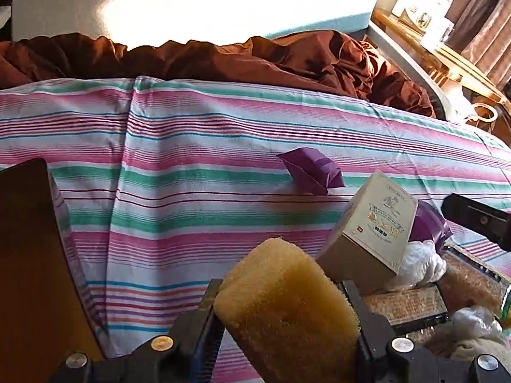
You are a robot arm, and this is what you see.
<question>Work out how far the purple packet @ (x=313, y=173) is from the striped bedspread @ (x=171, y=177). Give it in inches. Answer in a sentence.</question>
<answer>A straight line from the purple packet @ (x=313, y=173) to the striped bedspread @ (x=171, y=177) would be 4.8 inches long.</answer>
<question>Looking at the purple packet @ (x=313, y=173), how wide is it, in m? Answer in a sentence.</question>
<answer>In reality, the purple packet @ (x=313, y=173) is 0.038 metres wide.</answer>
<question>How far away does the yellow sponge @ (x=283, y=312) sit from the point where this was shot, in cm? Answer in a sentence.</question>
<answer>The camera is separated from the yellow sponge @ (x=283, y=312) by 8.3 centimetres.</answer>
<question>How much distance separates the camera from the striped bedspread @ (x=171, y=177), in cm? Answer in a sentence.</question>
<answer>Along the camera's viewing axis, the striped bedspread @ (x=171, y=177) is 24.4 centimetres out.</answer>
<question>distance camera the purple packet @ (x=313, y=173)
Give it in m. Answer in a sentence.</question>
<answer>Measured from the camera, the purple packet @ (x=313, y=173) is 0.251 metres away.</answer>
